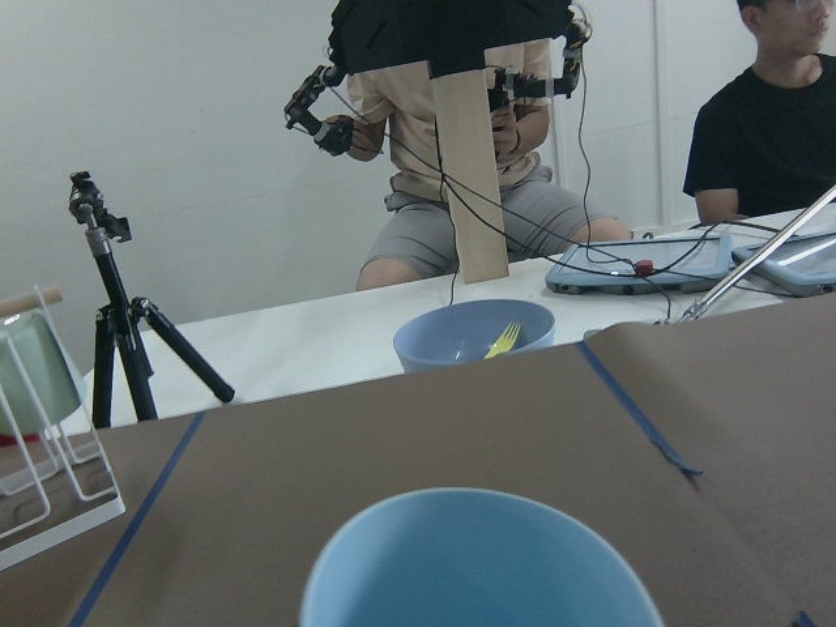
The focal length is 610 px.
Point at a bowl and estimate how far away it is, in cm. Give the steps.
Location: (448, 336)
Opposite edges: (395, 346), (553, 315)
Size in the image = √((553 − 395)² + (346 − 315)²) = 161 px
Physical size ≈ 19.5 cm
Distance from the camera = focal length × physical size / size in the image = 610 × 19.5 / 161 = 73.9 cm
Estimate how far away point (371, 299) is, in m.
1.23
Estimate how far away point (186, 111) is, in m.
2.24
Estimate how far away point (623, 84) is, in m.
2.37
